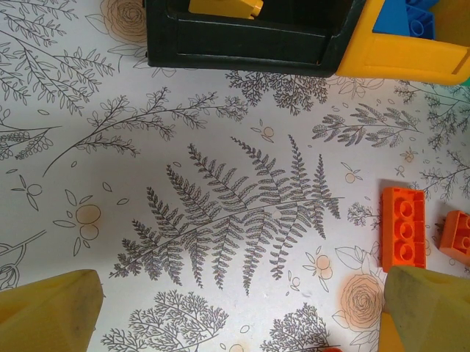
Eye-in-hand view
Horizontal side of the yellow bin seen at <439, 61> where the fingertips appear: left
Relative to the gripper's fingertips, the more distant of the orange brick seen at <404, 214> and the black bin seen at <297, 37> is the orange brick.
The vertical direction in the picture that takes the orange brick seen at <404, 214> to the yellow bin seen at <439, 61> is up.
